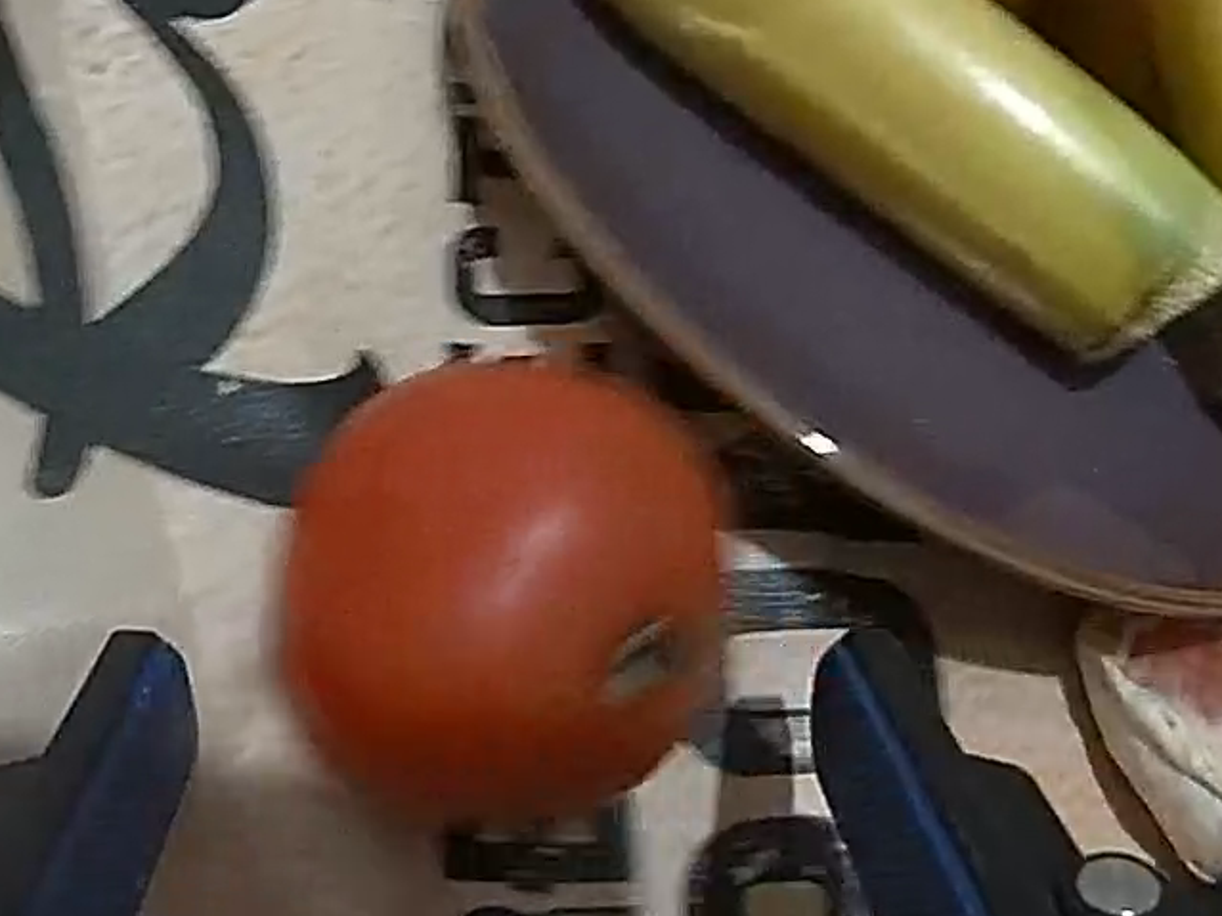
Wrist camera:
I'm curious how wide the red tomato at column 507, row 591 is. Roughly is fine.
4 centimetres.
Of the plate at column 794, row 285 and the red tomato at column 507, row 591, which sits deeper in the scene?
The plate.
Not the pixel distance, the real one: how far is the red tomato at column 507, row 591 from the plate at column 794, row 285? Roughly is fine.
8 centimetres.
